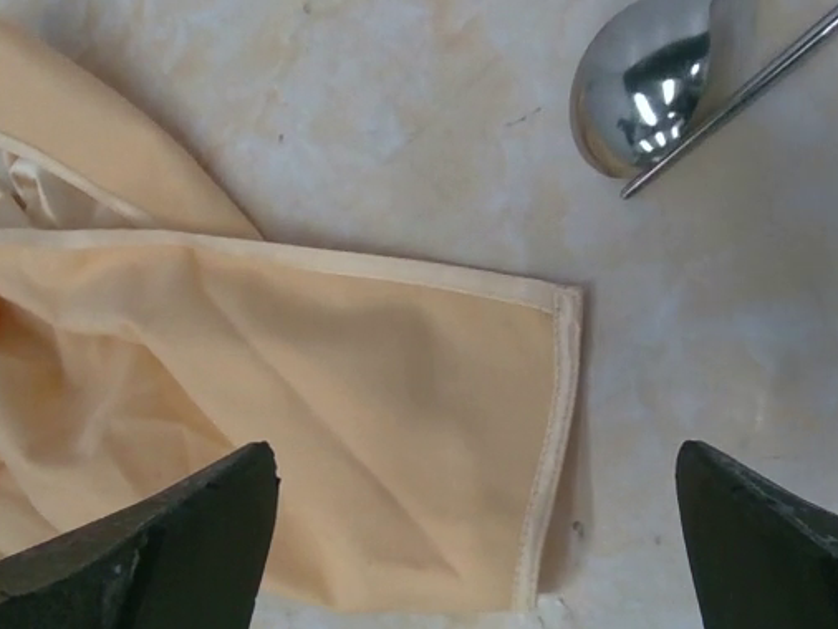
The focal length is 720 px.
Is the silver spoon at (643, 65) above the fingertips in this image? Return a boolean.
True.
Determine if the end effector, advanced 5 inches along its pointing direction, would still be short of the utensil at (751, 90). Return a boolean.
False
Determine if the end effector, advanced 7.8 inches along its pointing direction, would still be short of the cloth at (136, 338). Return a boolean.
False
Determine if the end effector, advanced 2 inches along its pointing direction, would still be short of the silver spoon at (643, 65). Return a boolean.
True
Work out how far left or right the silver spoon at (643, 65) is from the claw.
Something like 1.8 inches right.
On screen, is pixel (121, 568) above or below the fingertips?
Pixel (121, 568) appears below the fingertips in the picture.
